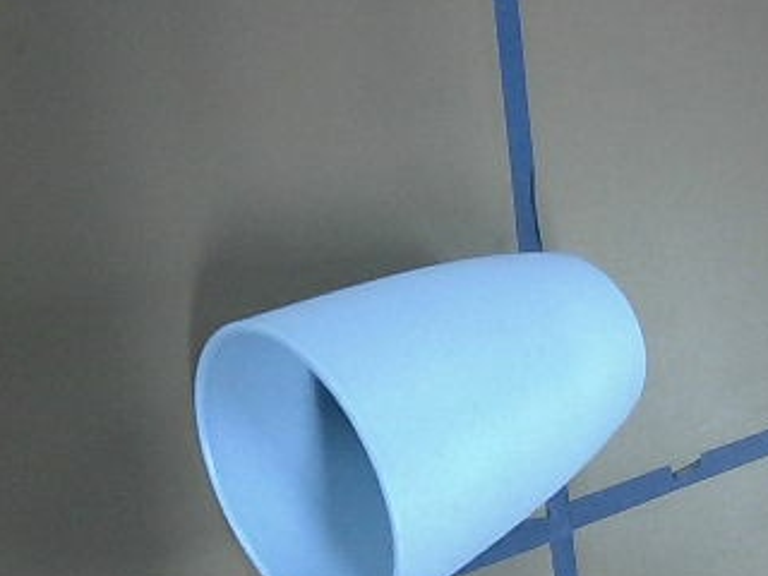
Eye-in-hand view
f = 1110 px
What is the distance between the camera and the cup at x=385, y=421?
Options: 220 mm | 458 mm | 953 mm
220 mm
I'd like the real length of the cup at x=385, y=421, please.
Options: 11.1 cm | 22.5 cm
11.1 cm
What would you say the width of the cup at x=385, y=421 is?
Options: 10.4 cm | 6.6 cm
6.6 cm
